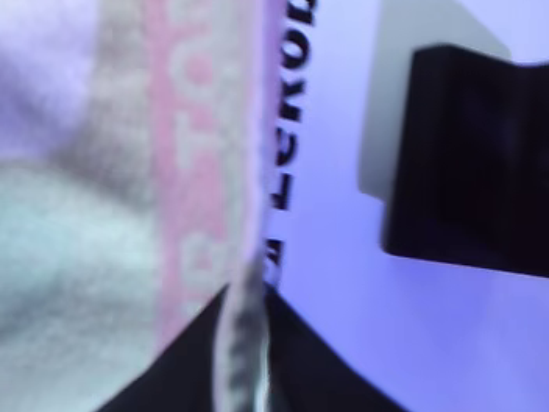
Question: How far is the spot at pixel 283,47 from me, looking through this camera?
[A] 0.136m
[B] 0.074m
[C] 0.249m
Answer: [C] 0.249m

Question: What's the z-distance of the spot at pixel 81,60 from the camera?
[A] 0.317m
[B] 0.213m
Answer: [B] 0.213m

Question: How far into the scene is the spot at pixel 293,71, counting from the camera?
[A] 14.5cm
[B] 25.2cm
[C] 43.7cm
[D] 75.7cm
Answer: [B] 25.2cm

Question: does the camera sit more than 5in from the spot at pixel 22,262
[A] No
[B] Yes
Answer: [B] Yes

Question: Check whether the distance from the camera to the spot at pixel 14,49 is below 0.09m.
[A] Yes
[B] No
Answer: [B] No

